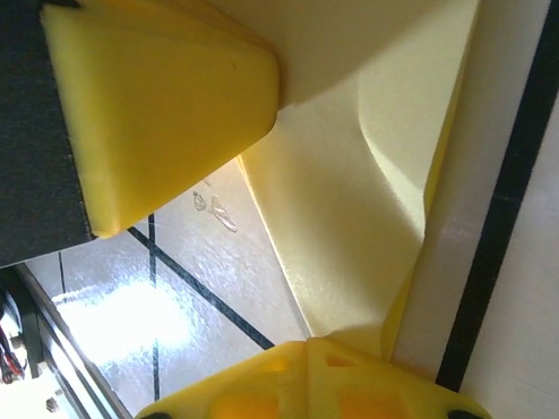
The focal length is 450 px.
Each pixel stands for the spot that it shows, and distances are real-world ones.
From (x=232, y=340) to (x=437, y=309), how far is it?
6.6cm

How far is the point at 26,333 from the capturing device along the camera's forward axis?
30.9 cm

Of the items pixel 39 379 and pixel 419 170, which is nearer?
pixel 419 170

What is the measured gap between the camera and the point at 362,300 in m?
0.082

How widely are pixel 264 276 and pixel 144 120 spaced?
51mm

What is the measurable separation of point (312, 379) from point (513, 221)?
39mm

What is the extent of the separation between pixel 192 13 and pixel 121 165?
1.26 inches

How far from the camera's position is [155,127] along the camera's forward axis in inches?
2.64

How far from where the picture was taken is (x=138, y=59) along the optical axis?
6.1 cm

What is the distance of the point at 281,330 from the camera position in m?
0.105

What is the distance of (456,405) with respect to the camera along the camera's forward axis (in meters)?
0.063

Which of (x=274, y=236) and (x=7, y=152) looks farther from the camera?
(x=274, y=236)

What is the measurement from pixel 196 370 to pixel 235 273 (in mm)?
49

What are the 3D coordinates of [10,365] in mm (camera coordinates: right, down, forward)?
(-196, 114, 334)

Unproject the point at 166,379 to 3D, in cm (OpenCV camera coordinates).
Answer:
(-4.1, 6.2, 16.4)

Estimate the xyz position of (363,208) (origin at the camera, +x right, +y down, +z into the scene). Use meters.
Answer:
(0.015, 0.000, 0.077)

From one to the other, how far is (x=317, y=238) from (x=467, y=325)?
3.1 cm

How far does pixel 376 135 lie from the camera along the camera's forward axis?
0.071m

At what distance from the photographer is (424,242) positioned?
7.0cm

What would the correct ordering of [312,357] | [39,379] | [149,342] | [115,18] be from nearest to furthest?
[115,18] → [312,357] → [149,342] → [39,379]

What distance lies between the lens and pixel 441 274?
0.228ft

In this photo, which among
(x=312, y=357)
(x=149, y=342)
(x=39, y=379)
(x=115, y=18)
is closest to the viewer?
(x=115, y=18)

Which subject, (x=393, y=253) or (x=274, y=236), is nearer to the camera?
(x=393, y=253)
